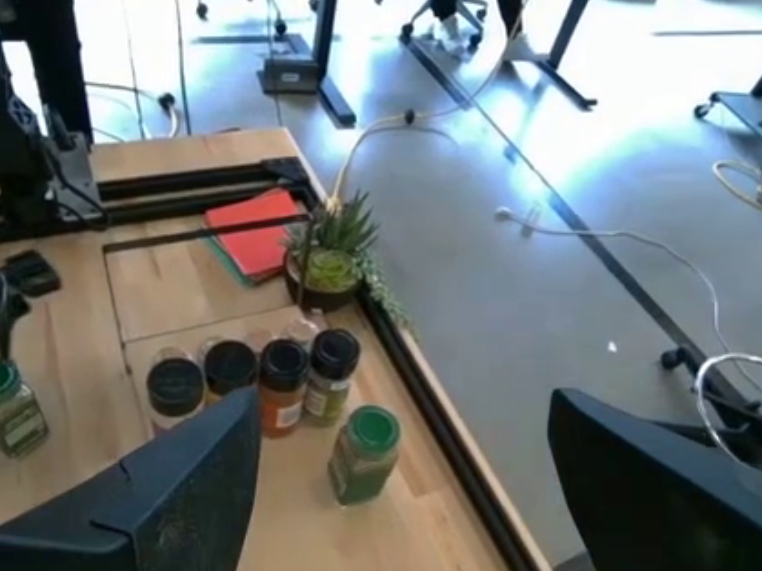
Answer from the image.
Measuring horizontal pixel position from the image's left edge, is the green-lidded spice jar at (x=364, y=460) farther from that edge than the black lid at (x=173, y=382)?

yes

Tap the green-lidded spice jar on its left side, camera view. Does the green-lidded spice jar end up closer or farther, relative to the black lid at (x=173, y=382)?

farther

